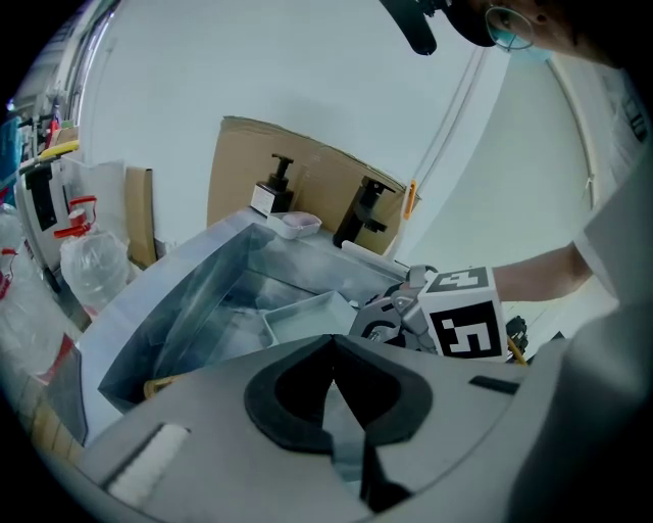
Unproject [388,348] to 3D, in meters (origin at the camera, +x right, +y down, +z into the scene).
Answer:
(0.035, 0.052, 0.080)

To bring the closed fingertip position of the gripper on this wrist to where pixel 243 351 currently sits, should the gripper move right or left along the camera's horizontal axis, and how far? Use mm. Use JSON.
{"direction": "left", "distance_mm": 149}

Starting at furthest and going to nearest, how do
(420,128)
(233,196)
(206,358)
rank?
1. (233,196)
2. (420,128)
3. (206,358)

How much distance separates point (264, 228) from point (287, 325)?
205 mm

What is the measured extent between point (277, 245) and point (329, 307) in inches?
7.53

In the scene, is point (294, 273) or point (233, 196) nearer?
point (294, 273)

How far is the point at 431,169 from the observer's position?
0.357 metres

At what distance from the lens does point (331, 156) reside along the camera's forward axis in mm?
350

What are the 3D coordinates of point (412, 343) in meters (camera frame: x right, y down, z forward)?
(0.099, 0.098, 0.155)

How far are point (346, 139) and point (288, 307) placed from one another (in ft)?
1.418

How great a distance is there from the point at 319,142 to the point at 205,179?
1.269 feet

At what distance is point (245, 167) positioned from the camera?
1.208 feet

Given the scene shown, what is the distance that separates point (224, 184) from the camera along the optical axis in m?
0.395

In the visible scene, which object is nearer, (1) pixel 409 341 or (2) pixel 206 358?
(1) pixel 409 341

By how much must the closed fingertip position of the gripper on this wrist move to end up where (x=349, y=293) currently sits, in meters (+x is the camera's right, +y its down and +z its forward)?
(0.045, 0.032, 0.277)

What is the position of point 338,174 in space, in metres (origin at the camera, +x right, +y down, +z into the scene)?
(0.025, -0.224, 0.370)

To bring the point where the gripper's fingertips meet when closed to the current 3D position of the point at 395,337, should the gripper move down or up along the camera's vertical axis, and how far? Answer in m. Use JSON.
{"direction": "down", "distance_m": 0.045}

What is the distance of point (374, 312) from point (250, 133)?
1.670 feet

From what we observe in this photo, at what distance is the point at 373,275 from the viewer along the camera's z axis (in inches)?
14.11

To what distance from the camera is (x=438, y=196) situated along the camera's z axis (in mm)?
388

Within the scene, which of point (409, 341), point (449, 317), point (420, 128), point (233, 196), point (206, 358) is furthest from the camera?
point (233, 196)

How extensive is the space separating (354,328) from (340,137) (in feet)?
1.435

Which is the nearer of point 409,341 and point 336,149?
point 409,341

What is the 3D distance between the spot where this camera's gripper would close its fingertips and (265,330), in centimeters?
21.6

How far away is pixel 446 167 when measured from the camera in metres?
0.342

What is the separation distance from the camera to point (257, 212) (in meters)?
0.334

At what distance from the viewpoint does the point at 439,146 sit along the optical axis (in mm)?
323
